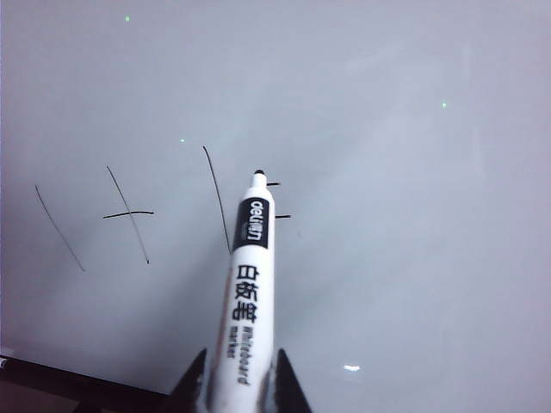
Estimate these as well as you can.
How far away from the viewer does point [209, 320] sit?
Answer: About 40.4 centimeters from the camera.
Tell me the distance from the viewpoint to point [246, 342].
Answer: Roughly 9.9 centimeters from the viewpoint.
Point [164, 298] vs point [159, 18]: is the first one farther from the camera? (Y/N)
Answer: Y.
